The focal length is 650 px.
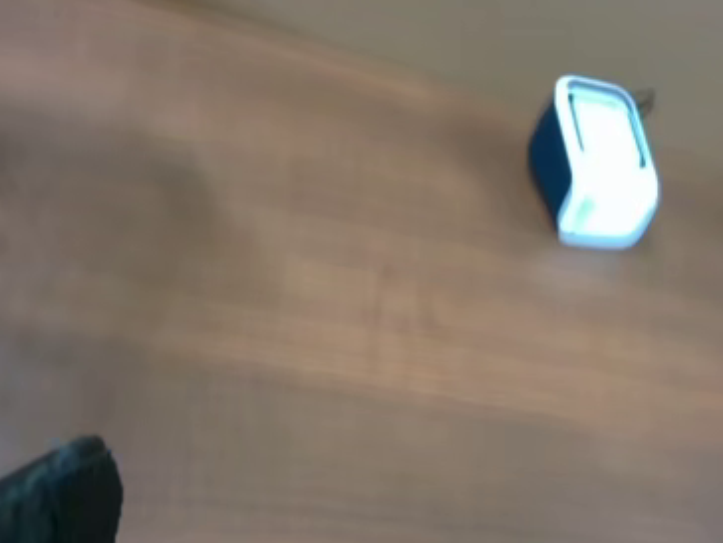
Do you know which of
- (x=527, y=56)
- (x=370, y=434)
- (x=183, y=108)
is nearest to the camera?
(x=370, y=434)

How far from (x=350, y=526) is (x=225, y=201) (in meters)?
0.233

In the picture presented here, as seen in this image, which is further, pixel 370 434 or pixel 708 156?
pixel 708 156

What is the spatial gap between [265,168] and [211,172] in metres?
0.040

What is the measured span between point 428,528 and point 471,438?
62mm

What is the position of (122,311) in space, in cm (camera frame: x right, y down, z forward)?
(-12.9, 2.1, 37.5)

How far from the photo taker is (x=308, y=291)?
0.418 metres

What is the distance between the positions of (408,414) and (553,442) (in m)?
0.092

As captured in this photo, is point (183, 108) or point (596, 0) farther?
point (596, 0)

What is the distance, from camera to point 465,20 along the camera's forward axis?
1.996ft

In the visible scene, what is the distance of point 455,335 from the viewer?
16.74 inches

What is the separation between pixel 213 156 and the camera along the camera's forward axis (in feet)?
1.588

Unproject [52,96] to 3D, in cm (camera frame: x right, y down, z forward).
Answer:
(-21.7, -12.5, 48.3)

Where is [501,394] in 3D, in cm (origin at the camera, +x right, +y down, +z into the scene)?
(8.9, 7.7, 40.1)

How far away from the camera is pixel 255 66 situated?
582 millimetres

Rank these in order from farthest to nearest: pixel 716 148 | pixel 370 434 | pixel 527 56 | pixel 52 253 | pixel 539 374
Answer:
pixel 716 148
pixel 527 56
pixel 539 374
pixel 52 253
pixel 370 434

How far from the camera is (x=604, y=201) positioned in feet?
1.655

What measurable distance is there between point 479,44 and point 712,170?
0.318 m

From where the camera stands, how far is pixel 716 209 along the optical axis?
640mm

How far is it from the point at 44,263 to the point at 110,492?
0.315 metres

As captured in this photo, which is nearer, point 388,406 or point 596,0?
point 388,406

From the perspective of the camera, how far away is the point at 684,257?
1.840 ft

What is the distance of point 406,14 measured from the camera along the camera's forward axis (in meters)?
0.612
